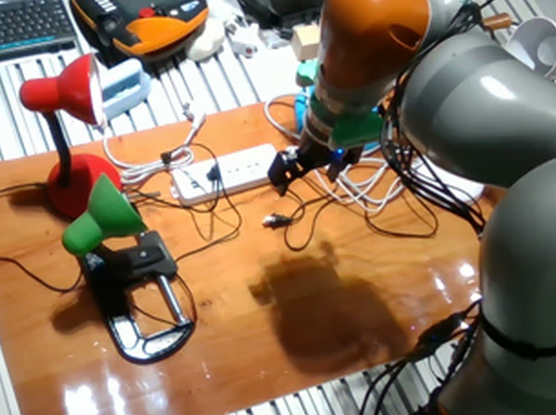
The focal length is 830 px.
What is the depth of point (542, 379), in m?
0.82
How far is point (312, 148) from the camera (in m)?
1.21
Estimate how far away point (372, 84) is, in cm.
103.3
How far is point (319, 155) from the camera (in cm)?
120.7
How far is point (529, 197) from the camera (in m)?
0.72
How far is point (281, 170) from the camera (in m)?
1.24
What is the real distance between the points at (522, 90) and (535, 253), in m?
0.20
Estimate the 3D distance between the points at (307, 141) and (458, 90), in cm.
38.7
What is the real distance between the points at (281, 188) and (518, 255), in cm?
61.6
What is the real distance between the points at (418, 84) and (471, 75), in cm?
5.9
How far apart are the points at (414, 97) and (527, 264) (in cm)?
25.1
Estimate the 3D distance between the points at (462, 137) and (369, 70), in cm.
21.2
